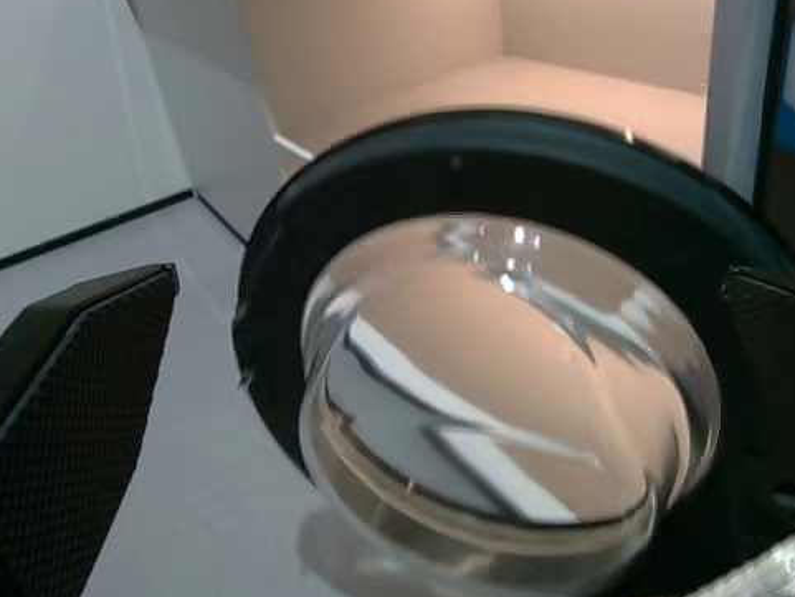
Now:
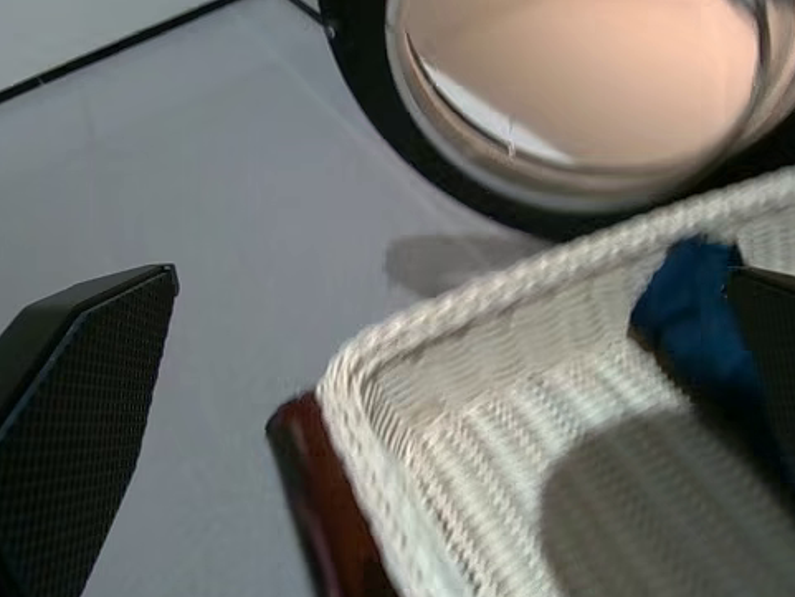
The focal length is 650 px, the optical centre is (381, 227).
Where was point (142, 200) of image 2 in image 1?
hidden
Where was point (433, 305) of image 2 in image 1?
out of view
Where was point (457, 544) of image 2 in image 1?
out of view
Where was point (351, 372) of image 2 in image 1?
out of view
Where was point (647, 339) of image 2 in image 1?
out of view
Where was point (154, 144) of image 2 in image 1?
hidden
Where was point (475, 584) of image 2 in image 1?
out of view
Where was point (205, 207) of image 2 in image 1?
hidden
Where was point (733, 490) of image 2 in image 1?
out of view
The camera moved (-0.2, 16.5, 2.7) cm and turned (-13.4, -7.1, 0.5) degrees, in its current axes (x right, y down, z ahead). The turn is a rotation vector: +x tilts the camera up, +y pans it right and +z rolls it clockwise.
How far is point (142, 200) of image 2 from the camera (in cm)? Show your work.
Match in image 1: hidden, so can't triangulate
Depth by eye ≈ 123.1 cm
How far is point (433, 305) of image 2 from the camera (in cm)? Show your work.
Match in image 1: out of view, so can't triangulate
Depth by eye ≈ 32.4 cm
